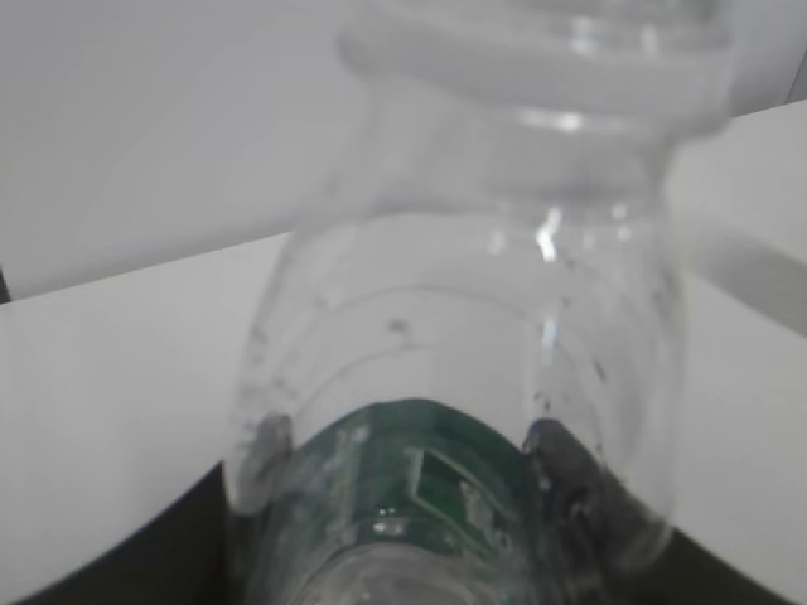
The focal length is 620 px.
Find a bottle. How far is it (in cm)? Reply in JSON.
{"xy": [424, 301], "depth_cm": 29.7}
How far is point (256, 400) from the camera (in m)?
0.228
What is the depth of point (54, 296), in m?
0.265
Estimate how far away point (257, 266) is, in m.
0.297
